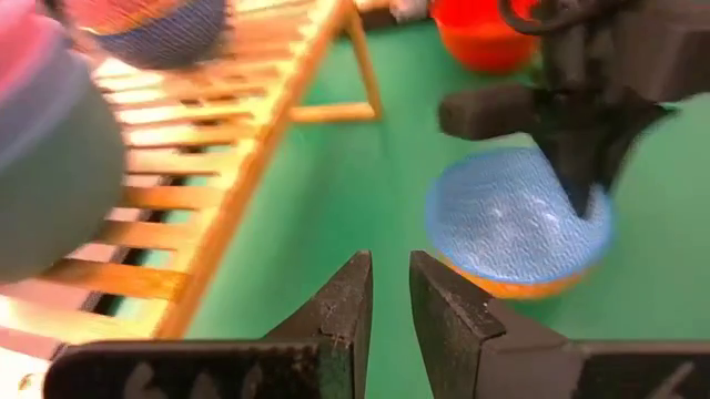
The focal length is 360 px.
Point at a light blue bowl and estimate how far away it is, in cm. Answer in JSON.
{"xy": [62, 153], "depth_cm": 15.9}
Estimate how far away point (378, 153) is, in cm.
43.5
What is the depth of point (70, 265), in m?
0.20
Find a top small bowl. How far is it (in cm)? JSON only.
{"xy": [489, 48], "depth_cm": 41.3}
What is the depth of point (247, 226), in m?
0.42
